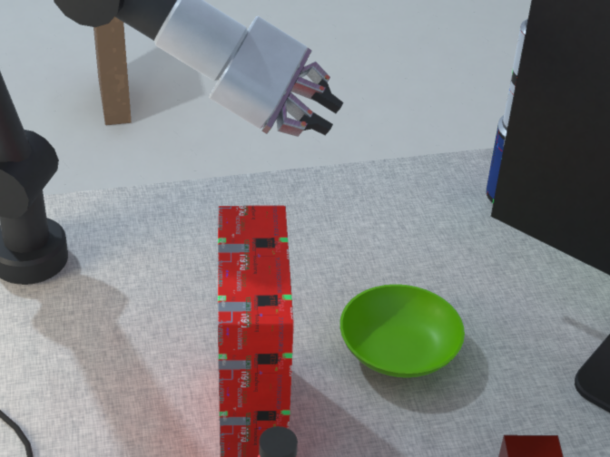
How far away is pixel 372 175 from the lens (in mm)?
1426

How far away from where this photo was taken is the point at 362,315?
3.978 feet

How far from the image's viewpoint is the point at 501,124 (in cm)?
133.1

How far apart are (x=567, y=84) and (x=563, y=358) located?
0.992 feet

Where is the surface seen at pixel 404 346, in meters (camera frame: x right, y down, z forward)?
(0.105, 0.126, 1.194)

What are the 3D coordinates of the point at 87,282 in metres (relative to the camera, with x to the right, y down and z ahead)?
(-0.244, 0.061, 1.257)

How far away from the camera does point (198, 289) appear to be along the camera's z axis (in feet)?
4.116

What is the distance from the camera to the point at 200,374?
3.803ft

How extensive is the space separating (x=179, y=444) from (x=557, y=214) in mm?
449

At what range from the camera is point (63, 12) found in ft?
3.246

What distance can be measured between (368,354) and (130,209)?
36.3 centimetres

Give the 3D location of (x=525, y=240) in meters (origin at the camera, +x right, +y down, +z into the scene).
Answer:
(0.262, 0.015, 1.340)

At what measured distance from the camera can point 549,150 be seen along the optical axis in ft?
3.690

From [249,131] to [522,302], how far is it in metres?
1.739

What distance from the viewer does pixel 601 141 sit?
108.0 centimetres

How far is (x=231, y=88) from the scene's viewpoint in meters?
0.986
